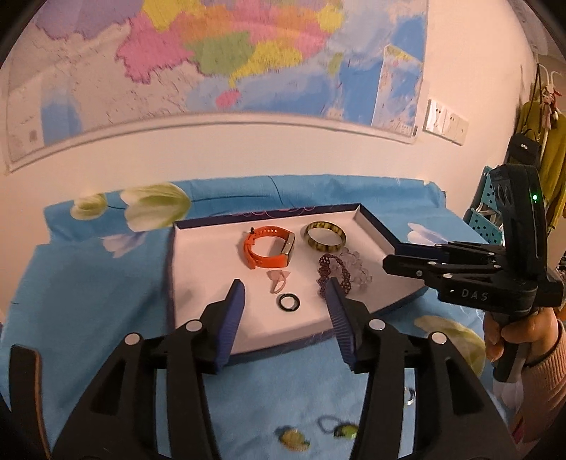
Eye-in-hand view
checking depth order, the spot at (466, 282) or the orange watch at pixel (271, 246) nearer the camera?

the spot at (466, 282)

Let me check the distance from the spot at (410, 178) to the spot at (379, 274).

~36.8 centimeters

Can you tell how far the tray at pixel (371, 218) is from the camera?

~33.5 centimeters

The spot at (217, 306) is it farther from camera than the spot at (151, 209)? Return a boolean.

false

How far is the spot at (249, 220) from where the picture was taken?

~30.0 centimeters

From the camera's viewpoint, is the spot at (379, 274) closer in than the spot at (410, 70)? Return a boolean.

true

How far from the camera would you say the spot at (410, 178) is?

~50.1 centimeters

